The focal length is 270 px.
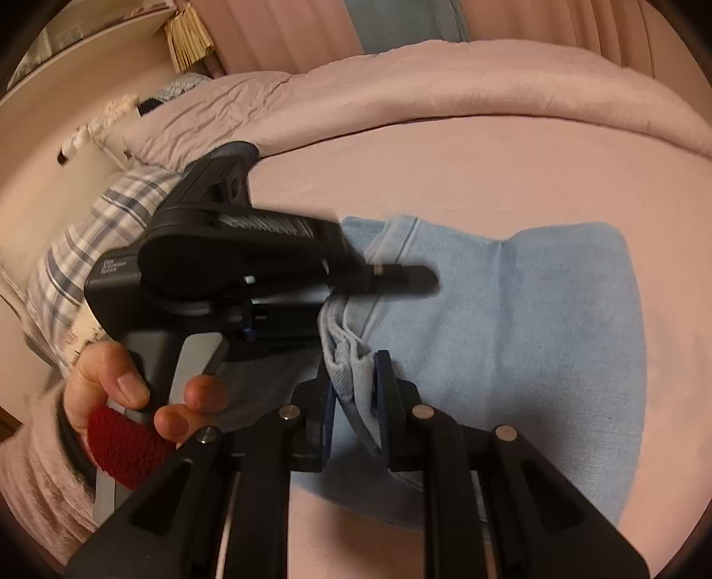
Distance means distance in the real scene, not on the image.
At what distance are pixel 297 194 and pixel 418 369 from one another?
0.324 m

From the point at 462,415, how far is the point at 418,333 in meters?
0.045

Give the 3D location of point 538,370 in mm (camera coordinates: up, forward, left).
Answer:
(-39, 107, -88)

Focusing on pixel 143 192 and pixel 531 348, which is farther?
pixel 143 192

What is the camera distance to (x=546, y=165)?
0.233m

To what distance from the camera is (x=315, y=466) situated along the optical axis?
66 millimetres

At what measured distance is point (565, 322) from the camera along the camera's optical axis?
0.370ft

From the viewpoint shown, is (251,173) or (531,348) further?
(251,173)

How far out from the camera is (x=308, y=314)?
0.452 feet

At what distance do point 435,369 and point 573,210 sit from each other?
206mm

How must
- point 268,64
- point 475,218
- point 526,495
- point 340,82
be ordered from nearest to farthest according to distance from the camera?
point 526,495 < point 475,218 < point 340,82 < point 268,64

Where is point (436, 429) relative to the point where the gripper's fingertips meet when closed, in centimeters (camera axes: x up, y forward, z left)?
(-0.4, -6.0, -2.2)

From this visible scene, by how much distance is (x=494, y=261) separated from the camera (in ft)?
0.493

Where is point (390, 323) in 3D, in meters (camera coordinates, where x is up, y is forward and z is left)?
(-0.016, 0.132, -0.017)

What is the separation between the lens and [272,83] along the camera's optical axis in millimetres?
837

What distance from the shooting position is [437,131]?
36.0cm

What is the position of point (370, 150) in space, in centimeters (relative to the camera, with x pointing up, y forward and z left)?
(21.4, 38.2, -2.1)

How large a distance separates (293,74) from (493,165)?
1289mm

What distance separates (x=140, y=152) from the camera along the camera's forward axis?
605 millimetres

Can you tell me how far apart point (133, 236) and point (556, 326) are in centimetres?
77.8

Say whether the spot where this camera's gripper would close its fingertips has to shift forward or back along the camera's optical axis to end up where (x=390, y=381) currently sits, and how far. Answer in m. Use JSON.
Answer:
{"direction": "back", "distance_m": 0.034}

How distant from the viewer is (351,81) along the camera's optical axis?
60.8cm

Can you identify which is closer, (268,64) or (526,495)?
(526,495)

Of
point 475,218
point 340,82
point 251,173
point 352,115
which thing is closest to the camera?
point 475,218

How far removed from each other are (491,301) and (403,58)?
897mm

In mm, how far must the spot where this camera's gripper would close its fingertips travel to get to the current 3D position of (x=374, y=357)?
21

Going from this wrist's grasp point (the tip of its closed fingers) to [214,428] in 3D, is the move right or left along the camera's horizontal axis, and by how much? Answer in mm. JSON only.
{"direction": "left", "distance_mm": 44}
